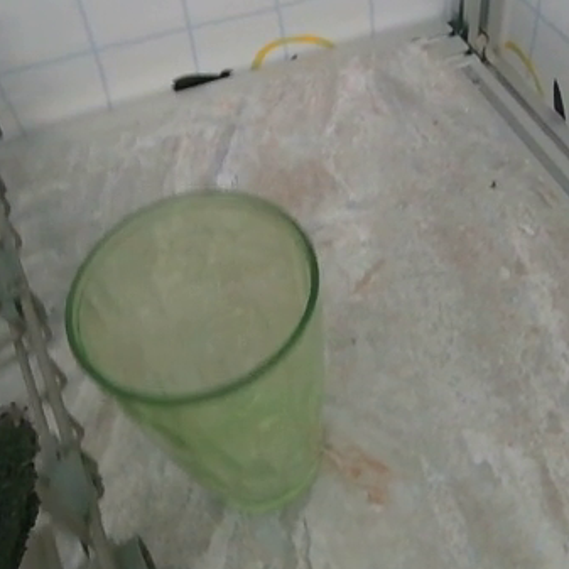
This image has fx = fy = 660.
To set a cup down right next to the green tumbler, which side of the image should it go on, left or right?
Answer:
left
Which direction, left or right, do you sweep the green tumbler to get it farther from the gripper, as the camera sees it?
Answer:
left
